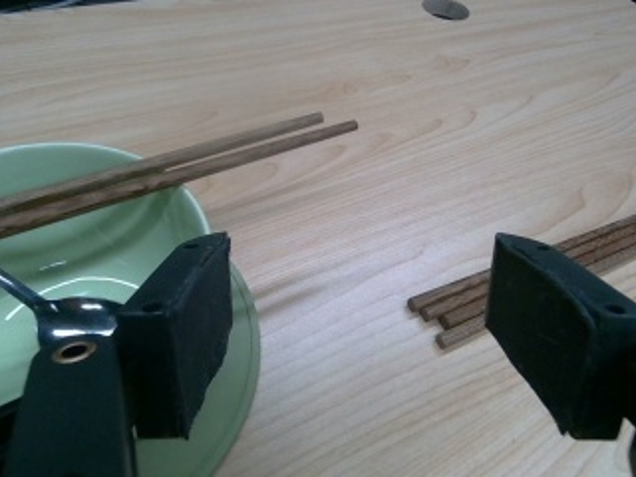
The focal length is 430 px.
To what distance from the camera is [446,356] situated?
0.206 meters

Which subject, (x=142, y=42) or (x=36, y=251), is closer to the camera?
(x=36, y=251)

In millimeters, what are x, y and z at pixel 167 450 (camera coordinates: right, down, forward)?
(-58, 81, 165)

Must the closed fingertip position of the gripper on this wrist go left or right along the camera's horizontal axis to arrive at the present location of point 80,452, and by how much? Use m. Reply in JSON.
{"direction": "left", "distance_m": 0.037}

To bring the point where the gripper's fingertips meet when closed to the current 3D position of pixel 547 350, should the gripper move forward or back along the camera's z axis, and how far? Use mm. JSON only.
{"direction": "back", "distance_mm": 36}

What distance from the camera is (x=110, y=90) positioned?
0.300 m

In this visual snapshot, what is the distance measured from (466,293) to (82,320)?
0.577ft

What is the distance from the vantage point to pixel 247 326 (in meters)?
0.199

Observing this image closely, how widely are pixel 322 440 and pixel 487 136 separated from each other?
24.4 cm

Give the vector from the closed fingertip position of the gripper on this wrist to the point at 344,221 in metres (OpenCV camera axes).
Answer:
(0.006, -0.017, 0.138)

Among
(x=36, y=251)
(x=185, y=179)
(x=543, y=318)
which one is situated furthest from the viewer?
(x=36, y=251)

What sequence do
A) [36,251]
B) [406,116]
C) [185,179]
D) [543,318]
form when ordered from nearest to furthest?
[543,318] → [185,179] → [36,251] → [406,116]

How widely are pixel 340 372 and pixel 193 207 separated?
100 millimetres

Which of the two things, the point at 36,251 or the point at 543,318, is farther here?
the point at 36,251

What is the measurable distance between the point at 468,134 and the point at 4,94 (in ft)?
1.052

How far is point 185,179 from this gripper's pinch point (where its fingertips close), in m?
0.078

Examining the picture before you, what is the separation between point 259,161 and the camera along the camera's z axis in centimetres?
27.3

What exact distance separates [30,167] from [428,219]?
201 mm

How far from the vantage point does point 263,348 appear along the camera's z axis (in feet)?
0.653

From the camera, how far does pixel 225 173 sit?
0.867ft

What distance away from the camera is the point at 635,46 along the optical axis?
0.436 meters

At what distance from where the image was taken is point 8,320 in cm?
17.8

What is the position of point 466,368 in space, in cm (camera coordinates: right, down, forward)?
(7.0, 6.2, 20.4)

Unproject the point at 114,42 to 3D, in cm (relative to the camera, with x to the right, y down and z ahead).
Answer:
(-15.9, -15.3, 33.6)

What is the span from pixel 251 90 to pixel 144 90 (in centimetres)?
7.5

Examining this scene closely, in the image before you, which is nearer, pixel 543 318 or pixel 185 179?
pixel 543 318

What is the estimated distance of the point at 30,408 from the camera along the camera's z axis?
0.180 ft
